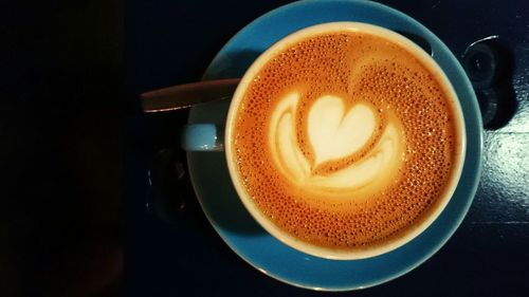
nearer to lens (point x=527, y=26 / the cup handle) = cup handle
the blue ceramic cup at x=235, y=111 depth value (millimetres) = 405
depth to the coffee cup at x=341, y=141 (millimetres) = 414
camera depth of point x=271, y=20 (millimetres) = 434
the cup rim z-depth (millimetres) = 406
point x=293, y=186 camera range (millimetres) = 413
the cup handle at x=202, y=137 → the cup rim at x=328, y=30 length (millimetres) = 67
